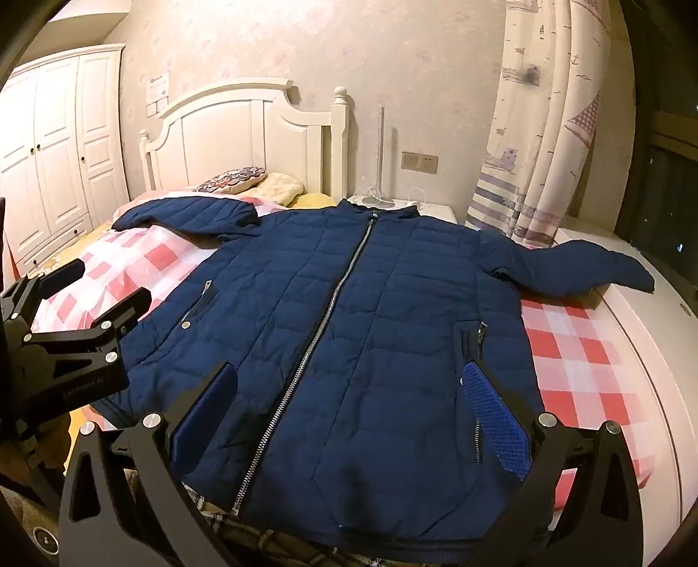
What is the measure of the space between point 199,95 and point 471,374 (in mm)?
1780

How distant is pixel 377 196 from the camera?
1.265 m

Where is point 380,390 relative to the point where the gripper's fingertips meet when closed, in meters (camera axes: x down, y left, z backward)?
(0.062, -0.027, -0.111)

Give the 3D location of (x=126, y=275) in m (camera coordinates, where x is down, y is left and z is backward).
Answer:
(-0.022, 0.422, -0.375)

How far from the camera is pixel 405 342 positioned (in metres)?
0.289

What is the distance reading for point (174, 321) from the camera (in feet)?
1.036

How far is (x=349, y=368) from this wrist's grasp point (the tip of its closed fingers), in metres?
0.139

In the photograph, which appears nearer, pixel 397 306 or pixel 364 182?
pixel 397 306

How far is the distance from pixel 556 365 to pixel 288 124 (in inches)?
55.28

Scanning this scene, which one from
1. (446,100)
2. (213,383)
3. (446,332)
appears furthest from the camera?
(446,100)

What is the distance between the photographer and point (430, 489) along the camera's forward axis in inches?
6.16

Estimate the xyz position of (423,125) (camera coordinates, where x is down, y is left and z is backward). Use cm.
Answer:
(-75.9, -34.4, -106.2)

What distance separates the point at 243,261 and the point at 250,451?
33.3cm

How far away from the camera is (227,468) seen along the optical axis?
0.165 metres

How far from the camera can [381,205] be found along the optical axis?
1.172 m

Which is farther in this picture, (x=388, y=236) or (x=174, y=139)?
(x=174, y=139)

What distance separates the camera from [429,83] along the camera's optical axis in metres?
0.930

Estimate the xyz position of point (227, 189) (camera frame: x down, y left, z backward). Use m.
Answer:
(-0.419, 0.525, -1.015)

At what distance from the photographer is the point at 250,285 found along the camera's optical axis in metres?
0.379

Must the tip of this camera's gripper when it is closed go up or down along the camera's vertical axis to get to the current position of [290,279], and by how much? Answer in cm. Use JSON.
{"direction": "up", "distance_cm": 4.8}

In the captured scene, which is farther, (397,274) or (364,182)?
(364,182)

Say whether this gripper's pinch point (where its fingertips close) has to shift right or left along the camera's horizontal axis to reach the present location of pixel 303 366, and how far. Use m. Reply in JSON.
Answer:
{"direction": "left", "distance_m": 0.048}

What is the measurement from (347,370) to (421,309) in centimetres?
13.3

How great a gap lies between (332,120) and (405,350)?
118.1cm

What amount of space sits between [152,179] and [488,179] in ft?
7.012

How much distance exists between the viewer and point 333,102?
1.079 m

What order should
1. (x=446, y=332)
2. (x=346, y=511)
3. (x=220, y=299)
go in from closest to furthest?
1. (x=346, y=511)
2. (x=446, y=332)
3. (x=220, y=299)
